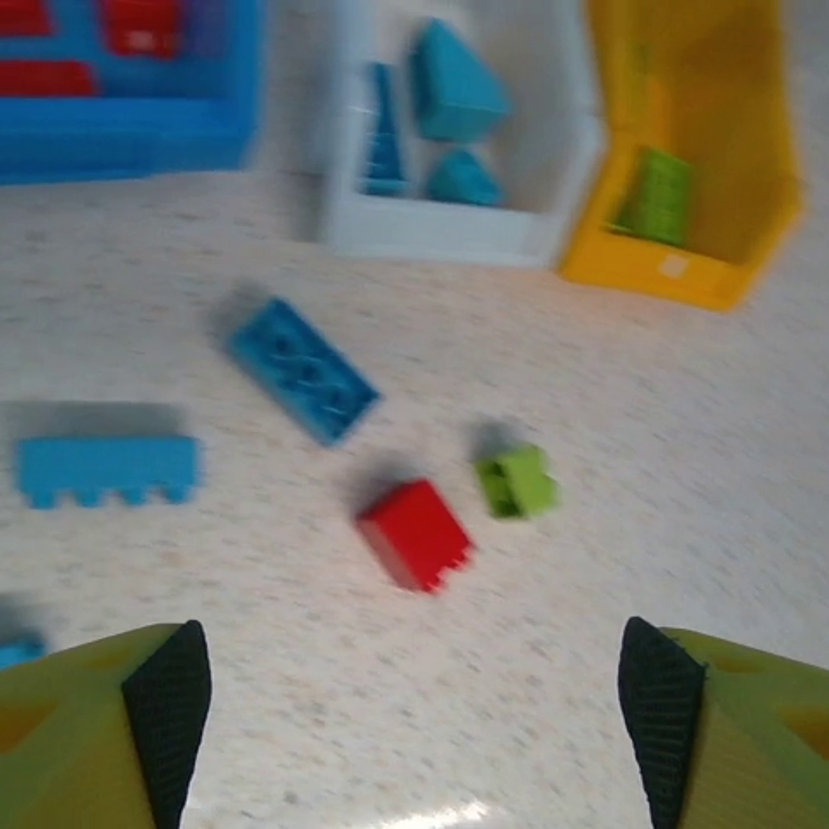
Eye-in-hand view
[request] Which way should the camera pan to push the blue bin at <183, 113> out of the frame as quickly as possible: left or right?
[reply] right
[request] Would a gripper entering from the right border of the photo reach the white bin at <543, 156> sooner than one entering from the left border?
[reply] yes
